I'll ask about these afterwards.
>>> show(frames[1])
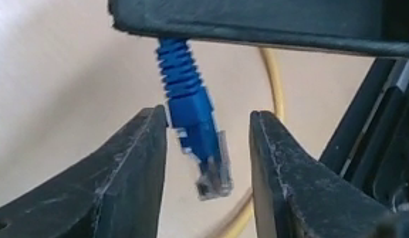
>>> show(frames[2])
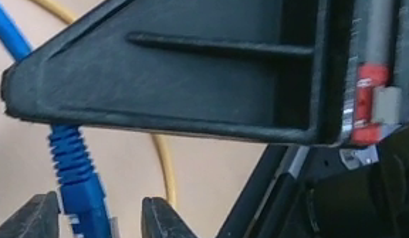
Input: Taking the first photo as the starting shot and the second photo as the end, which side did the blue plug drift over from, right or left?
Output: right
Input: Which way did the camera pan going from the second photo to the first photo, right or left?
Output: left
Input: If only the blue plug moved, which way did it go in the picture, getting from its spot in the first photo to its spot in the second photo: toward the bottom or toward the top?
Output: toward the bottom
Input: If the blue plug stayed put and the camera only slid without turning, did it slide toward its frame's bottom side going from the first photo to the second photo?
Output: no
